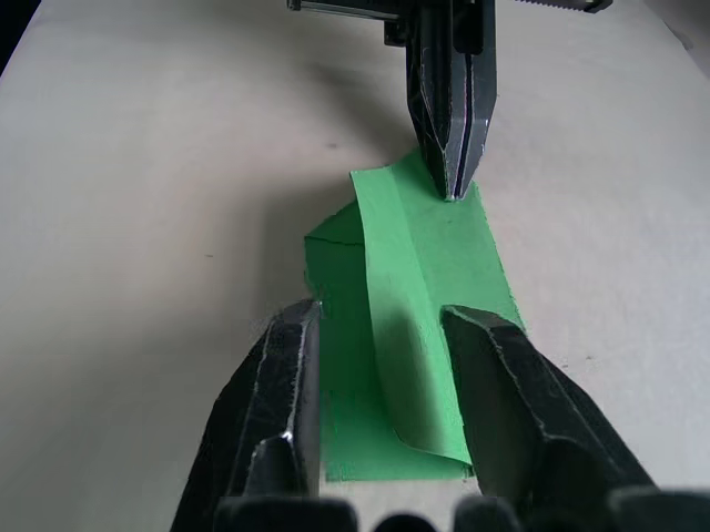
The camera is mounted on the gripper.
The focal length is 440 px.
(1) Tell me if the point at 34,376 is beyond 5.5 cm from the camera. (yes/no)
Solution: yes
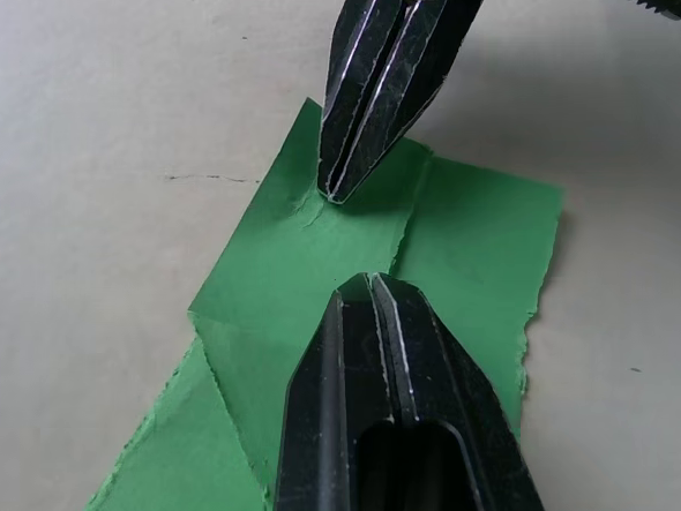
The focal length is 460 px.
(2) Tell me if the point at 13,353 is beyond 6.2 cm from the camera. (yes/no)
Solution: yes
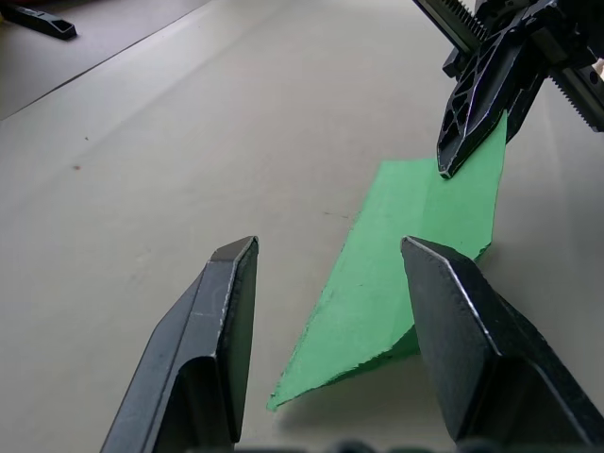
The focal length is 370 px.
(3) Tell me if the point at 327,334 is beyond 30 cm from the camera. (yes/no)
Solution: no
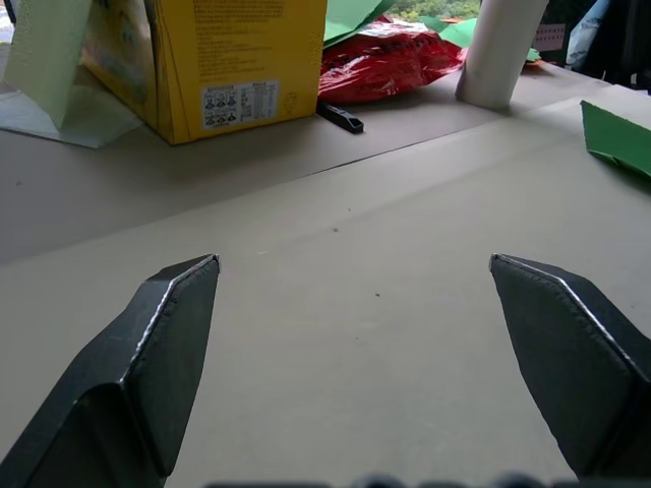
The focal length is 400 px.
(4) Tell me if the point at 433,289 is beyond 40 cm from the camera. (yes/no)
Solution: no
